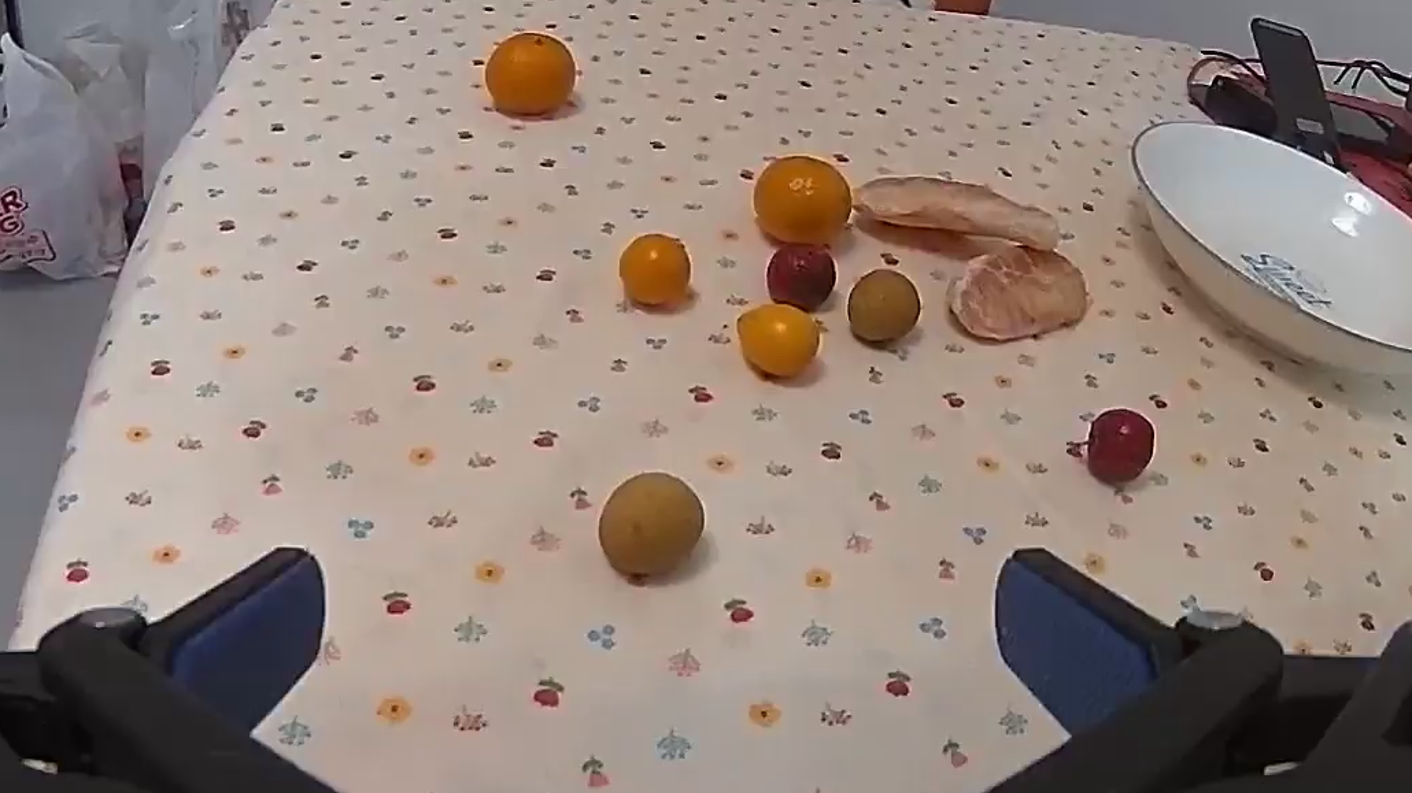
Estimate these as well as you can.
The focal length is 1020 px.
the bigger orange at (x=528, y=70) aperture needed	43 millimetres
deeper object, the brown round fruit at (x=650, y=515) vs the bowl at (x=1290, y=244)	The bowl
the brown round fruit at (x=650, y=515) width (real)	28 millimetres
